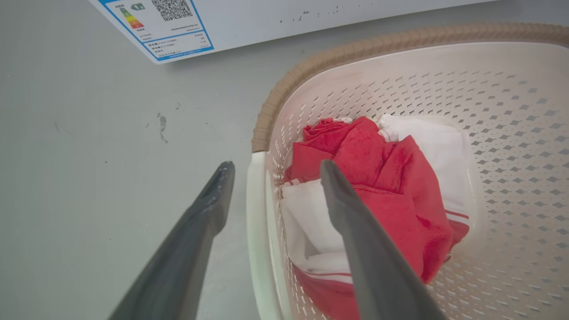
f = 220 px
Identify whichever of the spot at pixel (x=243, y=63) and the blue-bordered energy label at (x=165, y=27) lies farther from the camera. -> spot at pixel (x=243, y=63)
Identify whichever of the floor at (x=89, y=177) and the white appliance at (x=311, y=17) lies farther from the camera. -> floor
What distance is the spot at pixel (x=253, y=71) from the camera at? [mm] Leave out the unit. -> 318
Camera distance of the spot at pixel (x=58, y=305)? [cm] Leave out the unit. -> 28.6
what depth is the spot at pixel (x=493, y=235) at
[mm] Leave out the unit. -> 257
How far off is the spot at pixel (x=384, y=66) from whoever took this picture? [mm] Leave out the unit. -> 179
